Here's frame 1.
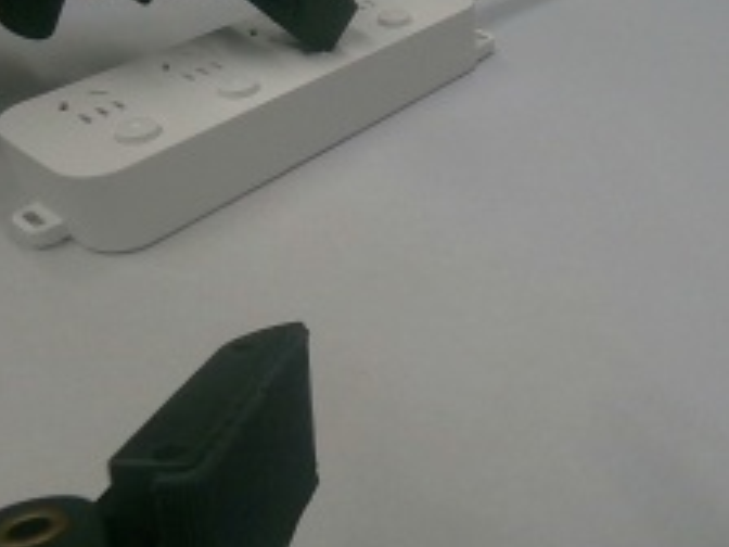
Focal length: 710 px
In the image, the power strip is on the left.
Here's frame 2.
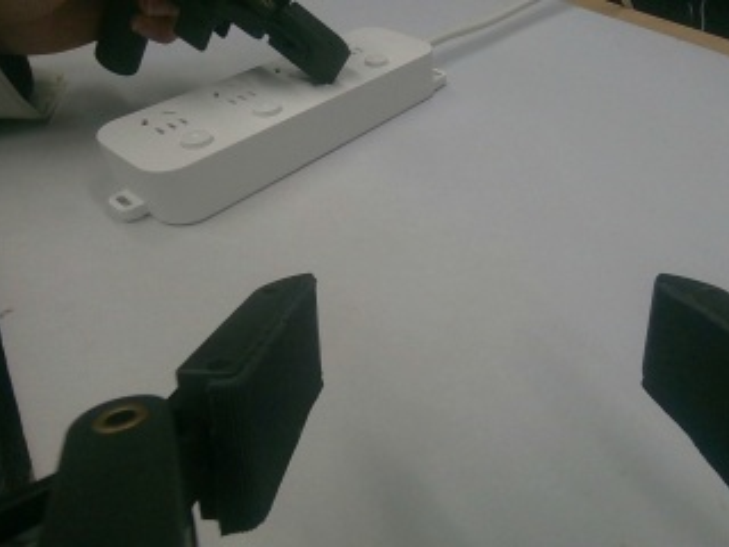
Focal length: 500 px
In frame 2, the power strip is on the left.
